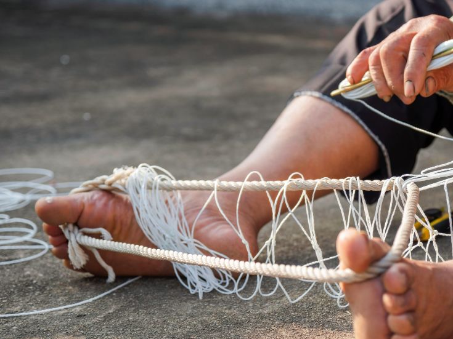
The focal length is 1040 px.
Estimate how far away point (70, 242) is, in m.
1.244
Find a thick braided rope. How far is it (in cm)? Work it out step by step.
Position in the image: (250, 266)
Edge pixels: (70, 242), (400, 254)
Span in the image = sqrt((400 - 70)**2 + (254 - 242)**2) = 330 px
Physical span ~ 33.1 cm
Distance from the camera = focal length * physical span / span in the image = 1040 * 33.1 / 330 = 104.3 cm
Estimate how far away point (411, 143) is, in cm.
138.3
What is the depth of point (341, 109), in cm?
136.2
